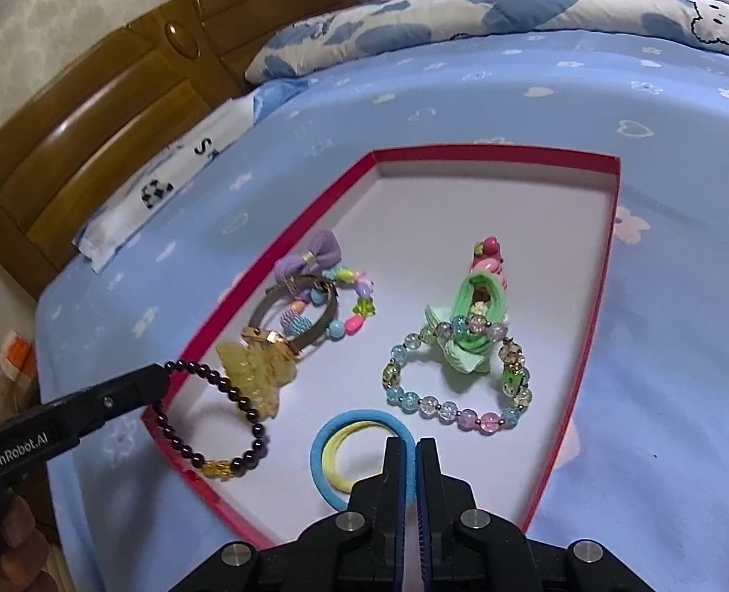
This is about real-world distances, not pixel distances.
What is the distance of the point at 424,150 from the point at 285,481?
264 mm

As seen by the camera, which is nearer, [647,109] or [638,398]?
[638,398]

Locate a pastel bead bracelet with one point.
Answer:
(458,386)

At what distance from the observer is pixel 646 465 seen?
97 mm

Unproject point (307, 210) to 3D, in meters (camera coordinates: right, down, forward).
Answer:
(-0.045, -0.067, 0.280)

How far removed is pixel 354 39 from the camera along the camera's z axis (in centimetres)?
87.4

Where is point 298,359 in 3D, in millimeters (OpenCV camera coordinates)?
(-38, 36, 207)

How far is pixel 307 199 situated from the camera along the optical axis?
364 millimetres

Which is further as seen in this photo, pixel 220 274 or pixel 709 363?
pixel 220 274

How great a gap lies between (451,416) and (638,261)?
0.451 feet

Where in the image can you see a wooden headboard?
[99, 141]

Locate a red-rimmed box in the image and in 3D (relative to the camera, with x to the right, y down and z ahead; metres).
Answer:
[557,252], at (0.108, -0.028, 0.188)

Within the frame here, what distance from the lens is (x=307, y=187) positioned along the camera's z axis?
385 millimetres

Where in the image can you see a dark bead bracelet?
(231,416)

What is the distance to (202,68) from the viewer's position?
1.002 meters

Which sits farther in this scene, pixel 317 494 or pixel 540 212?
pixel 540 212

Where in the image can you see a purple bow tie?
(305, 257)

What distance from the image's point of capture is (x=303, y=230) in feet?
0.915

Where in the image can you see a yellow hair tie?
(347, 457)

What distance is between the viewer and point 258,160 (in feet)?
1.832

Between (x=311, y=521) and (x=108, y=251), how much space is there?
738 mm

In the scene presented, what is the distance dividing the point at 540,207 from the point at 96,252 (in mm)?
814

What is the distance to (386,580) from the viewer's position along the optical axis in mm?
57
